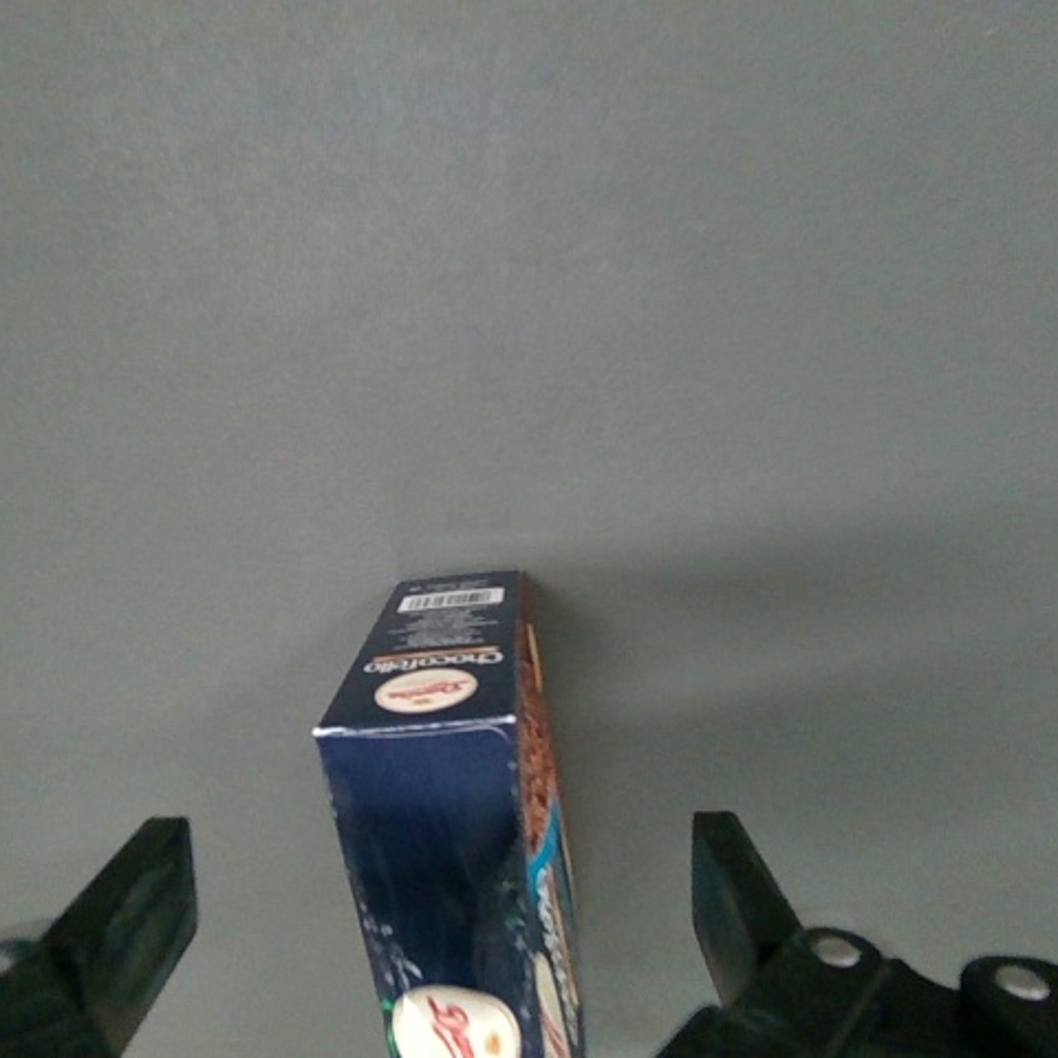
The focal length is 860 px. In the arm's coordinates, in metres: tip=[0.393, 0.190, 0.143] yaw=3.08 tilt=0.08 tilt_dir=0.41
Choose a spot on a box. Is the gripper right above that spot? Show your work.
Box: at (450, 827)
Where the gripper would land: (449, 759)
Gap right in the image ≈ -0.001 m
Gap up in the image ≈ -0.016 m
Image right, in the arm's axes = (cos(yaw), sin(yaw)) = (cos(3.08), sin(3.08)) = (-0.998, 0.062)
Image up, in the arm's axes = (-sin(yaw), cos(yaw)) = (-0.062, -0.998)
Move = gap right × image right + gap up × image up = -0.001 × (-0.998, 0.062) + (-0.016) × (-0.062, -0.998) = (0.002, 0.016) m
Target = tip + move = (0.393, 0.190) + (0.002, 0.016) = (0.395, 0.206) m
Distance to move = √(0.002² + 0.016²) = 0.016 m
Lined up (within 0.02 m)? 0.016 < 0.02, so yes
